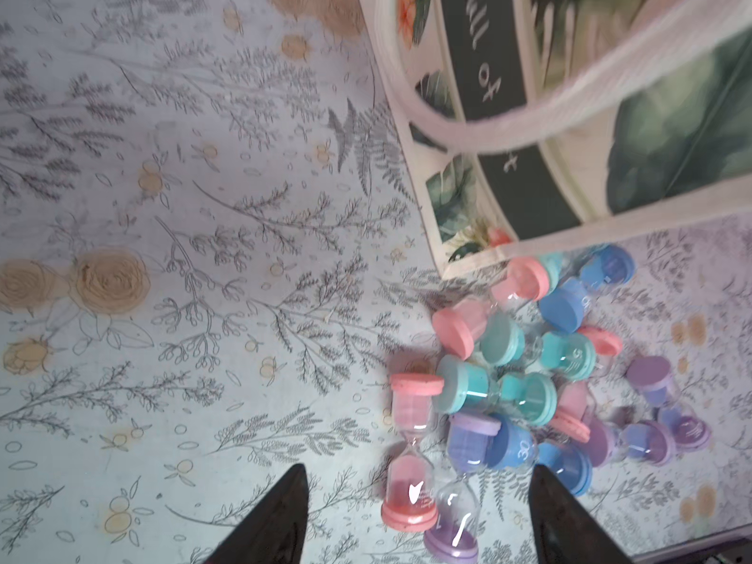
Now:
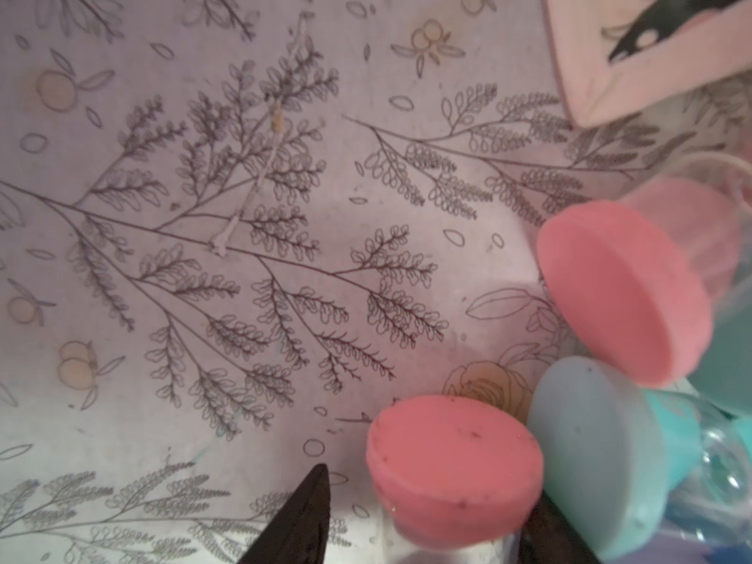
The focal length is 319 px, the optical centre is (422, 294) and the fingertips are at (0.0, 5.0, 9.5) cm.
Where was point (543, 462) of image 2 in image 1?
[440, 380]
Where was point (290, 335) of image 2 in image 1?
[350, 352]
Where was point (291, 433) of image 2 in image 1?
[348, 391]
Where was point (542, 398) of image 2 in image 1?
[440, 368]
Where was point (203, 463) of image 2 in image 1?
[312, 407]
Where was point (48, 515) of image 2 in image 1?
[244, 436]
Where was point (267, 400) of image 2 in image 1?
[340, 378]
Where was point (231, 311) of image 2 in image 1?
[328, 343]
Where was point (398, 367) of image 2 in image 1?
[388, 362]
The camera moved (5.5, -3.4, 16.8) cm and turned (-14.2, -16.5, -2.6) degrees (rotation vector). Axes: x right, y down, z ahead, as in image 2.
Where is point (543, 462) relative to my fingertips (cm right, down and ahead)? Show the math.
Match in image 1: (440, 380)
Lens distortion: small
With the camera's turn undone = (440, 380) rotated by (14.2, 16.5, 2.6) degrees = (532, 304)
Parallax in y = 304 - 462 = -158 px
Pixels from centre = 304 - 294 = 10 px
Depth = (focal length * move down - pixels from centre * move ahead) / parallax = (319 * (-3.4) - 10 * 16.8) / (-158) = (-1084.6 - 168) / (-158) = -1252.6 / (-158) = 7.9 cm
Right of the camera ~ 3.0 cm
Down from the camera ~ 3.9 cm
Offset = (right, down, depth) - fingertips = (3.0, 3.9, 7.9) - (0.0, 5.0, 9.5) = (3.0, -1.1, -1.6) cm
Between the fingers? maybe
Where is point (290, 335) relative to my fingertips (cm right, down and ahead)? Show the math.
Match in image 1: (350, 352)
Lens distortion: small
With the camera's turn undone = (350, 352) rotated by (14.2, 16.5, 2.6) degrees = (443, 270)
Parallax in x = 443 - 290 = 153 px
Pixels from centre = 443 - 422 = 21 px
Depth = (focal length * move right - pixels from centre * move ahead) / parallax = (319 * 5.5 - 21 * 16.8) / 153 = (1754.5 - 352.8) / 153 = 1401.7 / 153 = 9.2 cm
Right of the camera = (x - centre x) * depth / focal length = (290 - 422) * 9.2 / 319 = -3.8 cm
Down from the camera = (y - centre y) * depth / focal length = (335 - 294) * 9.2 / 319 = 1.2 cm
Offset = (right, down, depth) - fingertips = (-3.8, 1.2, 9.2) - (0.0, 5.0, 9.5) = (-3.8, -3.8, -0.3) cm
Between the fingers? no
